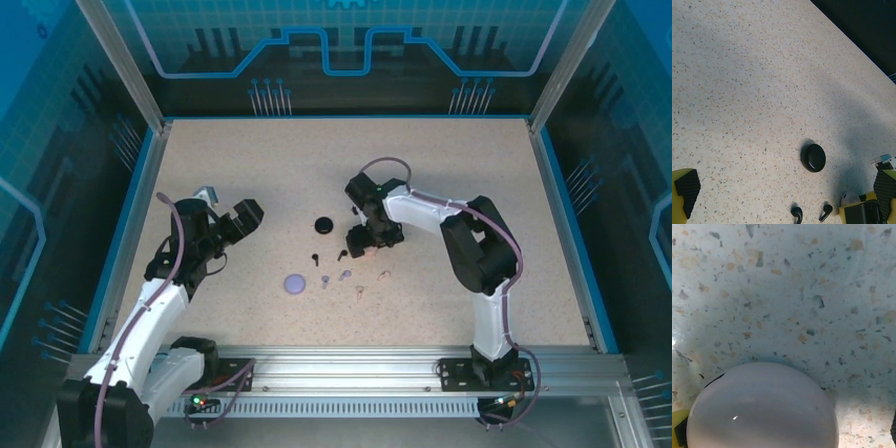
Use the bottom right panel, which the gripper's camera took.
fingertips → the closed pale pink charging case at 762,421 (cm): 2.7
